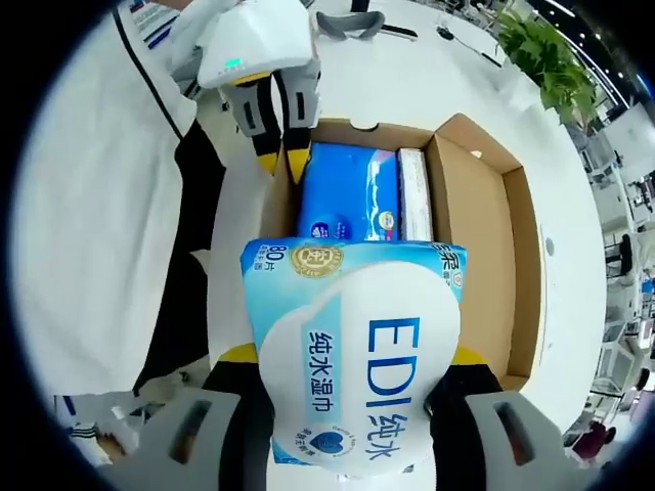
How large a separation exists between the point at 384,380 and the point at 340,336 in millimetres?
23

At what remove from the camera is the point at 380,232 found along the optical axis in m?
0.20

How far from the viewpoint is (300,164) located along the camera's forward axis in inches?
7.62

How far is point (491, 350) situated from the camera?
0.19 metres

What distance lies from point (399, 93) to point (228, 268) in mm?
403

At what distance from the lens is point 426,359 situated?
0.07m

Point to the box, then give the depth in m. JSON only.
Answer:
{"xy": [491, 235], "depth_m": 0.204}

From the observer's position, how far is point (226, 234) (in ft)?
0.80

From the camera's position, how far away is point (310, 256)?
0.244 feet

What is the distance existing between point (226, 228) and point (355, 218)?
167 mm

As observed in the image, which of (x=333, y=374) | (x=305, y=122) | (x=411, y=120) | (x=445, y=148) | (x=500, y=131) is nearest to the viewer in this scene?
(x=333, y=374)

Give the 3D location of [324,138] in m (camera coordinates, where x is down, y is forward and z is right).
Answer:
(-0.116, 0.204, -0.021)

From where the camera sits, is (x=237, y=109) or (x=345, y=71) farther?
(x=345, y=71)

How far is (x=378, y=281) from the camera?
0.219 ft

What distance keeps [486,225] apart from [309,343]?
0.734 ft

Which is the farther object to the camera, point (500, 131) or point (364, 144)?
point (500, 131)

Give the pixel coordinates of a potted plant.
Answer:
(541, 46)

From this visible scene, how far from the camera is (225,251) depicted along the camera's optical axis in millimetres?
239

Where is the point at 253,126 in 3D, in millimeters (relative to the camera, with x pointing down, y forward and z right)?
(-109, 155, -80)
